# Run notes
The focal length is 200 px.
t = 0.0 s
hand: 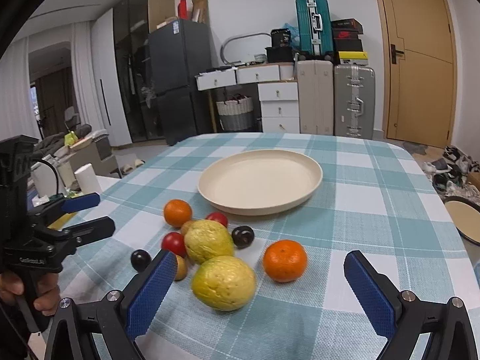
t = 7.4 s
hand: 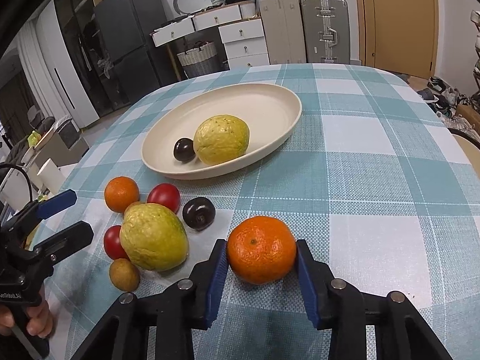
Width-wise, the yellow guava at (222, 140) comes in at 0.052m.
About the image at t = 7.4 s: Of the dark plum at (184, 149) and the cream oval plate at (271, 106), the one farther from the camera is the cream oval plate.
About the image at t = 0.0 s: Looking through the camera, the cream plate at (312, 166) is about 0.330m away.
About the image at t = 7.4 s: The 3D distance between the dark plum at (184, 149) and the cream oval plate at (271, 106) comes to 0.127m.
